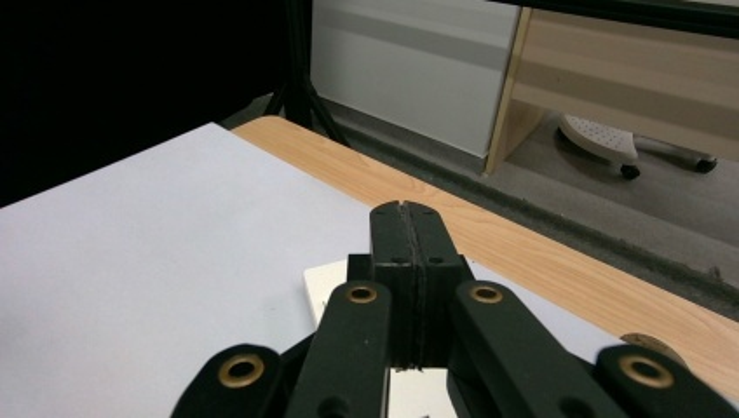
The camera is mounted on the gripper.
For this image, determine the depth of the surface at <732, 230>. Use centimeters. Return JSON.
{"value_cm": 129.7}
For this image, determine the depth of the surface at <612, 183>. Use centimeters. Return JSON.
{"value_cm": 149.4}
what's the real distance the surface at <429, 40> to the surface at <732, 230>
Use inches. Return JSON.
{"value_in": 49.0}
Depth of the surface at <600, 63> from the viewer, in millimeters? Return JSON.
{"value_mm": 1106}
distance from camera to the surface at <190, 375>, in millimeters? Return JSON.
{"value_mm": 253}
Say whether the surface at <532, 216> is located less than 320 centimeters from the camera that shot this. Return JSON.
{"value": true}
